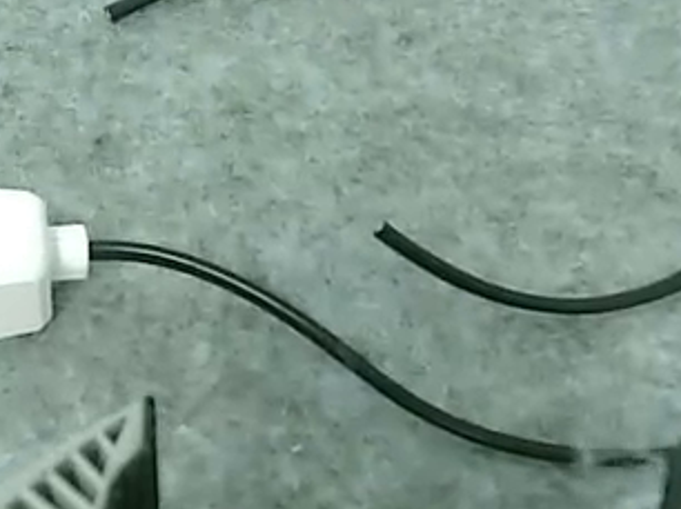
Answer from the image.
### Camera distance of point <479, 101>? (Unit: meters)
0.244 metres

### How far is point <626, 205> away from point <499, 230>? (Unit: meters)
0.031 metres

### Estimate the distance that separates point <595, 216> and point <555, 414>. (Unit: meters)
0.050 metres

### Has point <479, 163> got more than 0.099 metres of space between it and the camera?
Yes

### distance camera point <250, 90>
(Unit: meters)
0.236 metres

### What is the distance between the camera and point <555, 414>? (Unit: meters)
0.206 metres

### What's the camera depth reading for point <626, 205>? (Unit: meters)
0.235 metres

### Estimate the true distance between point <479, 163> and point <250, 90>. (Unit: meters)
0.056 metres

